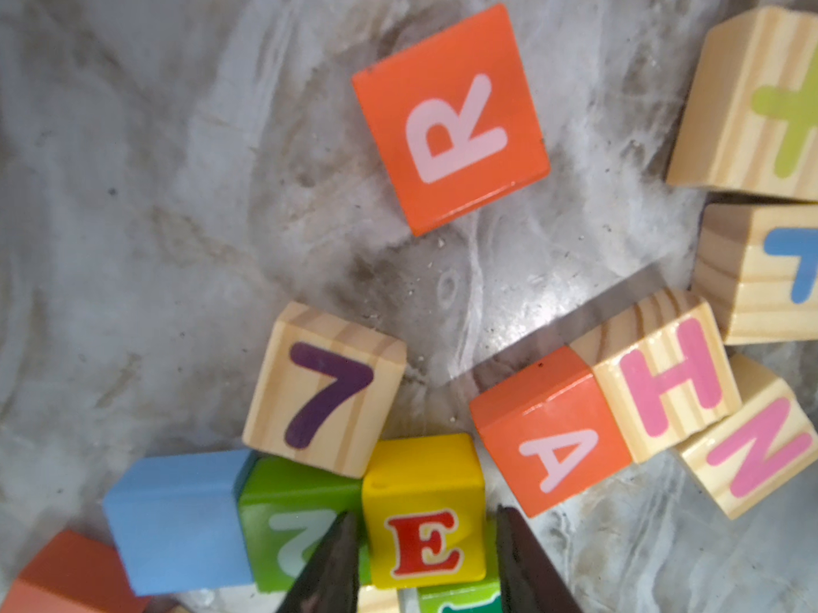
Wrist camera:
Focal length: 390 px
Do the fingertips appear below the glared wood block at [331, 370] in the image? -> Yes.
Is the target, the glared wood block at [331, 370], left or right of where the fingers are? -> left
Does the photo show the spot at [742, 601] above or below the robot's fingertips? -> Below.
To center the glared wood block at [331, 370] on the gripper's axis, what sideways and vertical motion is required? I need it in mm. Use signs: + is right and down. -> [-22, -38]
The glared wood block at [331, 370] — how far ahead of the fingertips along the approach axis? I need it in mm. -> 8
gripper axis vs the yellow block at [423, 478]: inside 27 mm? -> Yes.
